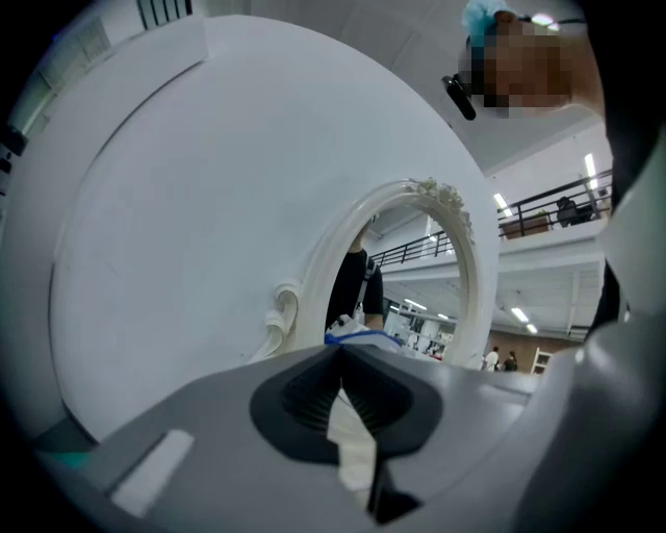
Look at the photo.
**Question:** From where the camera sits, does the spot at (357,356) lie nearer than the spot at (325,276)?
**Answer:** Yes

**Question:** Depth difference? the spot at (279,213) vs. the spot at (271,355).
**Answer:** I'd say 4.2 centimeters.

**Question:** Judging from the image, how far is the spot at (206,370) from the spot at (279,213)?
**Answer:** They're about 34.3 centimeters apart.

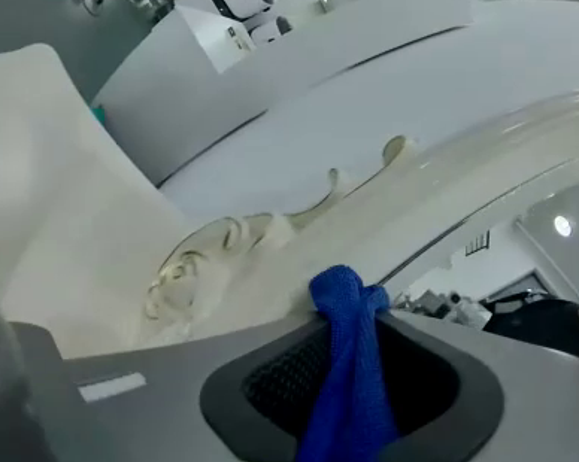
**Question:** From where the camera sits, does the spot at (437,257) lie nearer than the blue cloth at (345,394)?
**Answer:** No

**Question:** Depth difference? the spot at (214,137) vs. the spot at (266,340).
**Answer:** I'd say 101.9 centimeters.

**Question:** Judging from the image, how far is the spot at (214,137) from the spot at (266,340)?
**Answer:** They're about 119.8 centimeters apart.

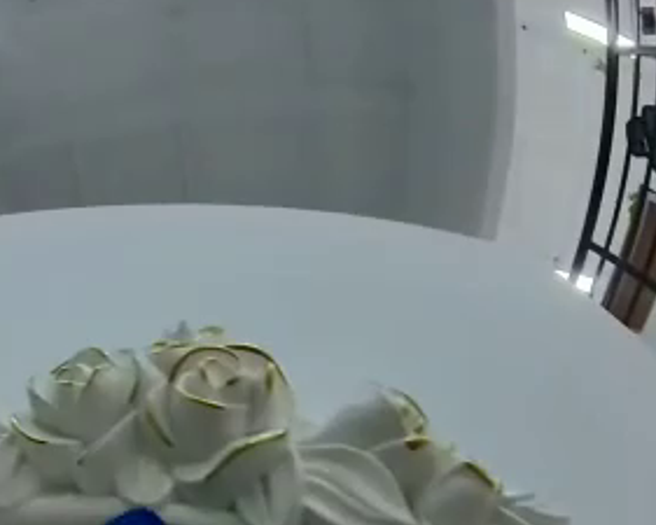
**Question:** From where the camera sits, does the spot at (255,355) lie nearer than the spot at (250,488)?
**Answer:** No

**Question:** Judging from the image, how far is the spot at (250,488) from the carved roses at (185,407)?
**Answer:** They're about 3.3 centimeters apart.

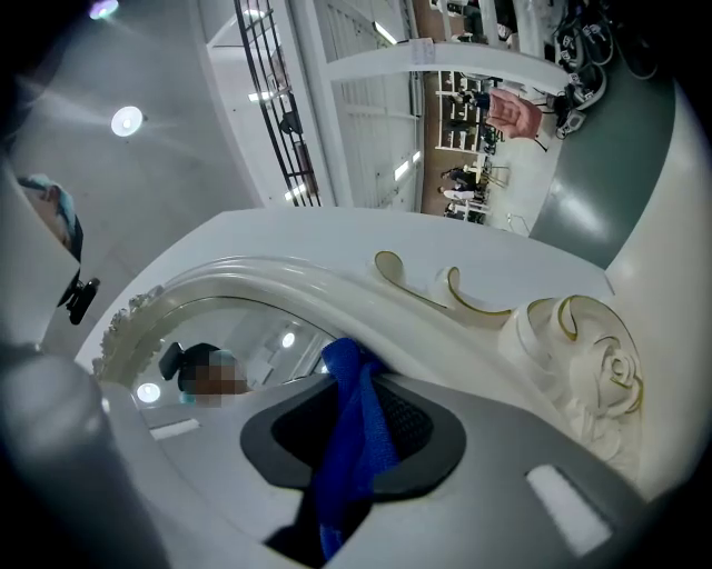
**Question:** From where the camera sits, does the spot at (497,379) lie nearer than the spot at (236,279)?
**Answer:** Yes

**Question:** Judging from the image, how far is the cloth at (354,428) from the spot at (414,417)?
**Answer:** They're about 3.7 centimeters apart.

